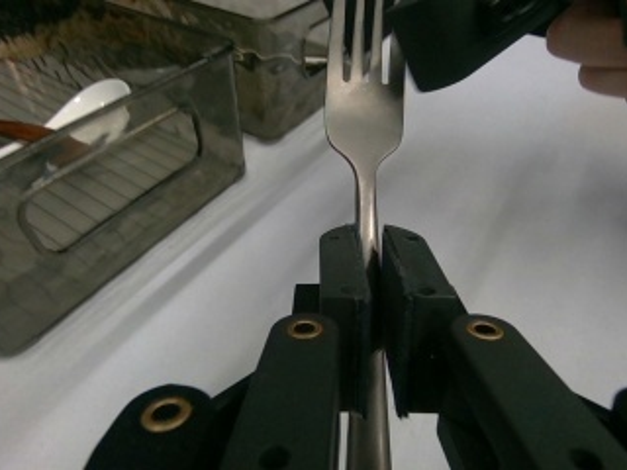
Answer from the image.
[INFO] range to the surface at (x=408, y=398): 0.078 m
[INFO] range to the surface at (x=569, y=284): 0.203 m
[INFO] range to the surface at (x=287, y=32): 0.237 m
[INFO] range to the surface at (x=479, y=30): 0.104 m
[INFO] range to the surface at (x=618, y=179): 0.260 m
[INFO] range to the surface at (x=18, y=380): 0.169 m
